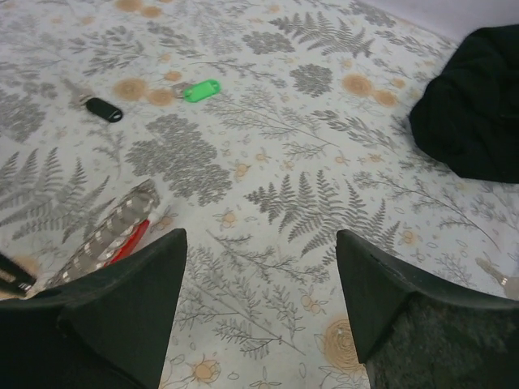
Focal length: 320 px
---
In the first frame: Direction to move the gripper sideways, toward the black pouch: right.
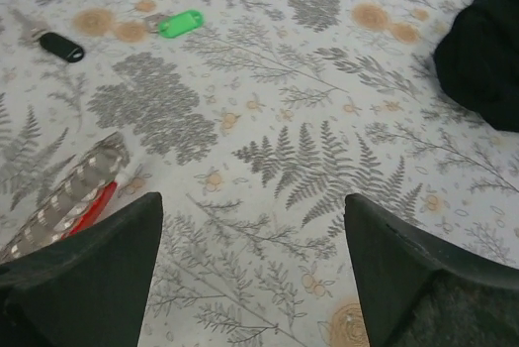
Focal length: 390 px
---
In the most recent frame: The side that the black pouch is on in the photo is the right.
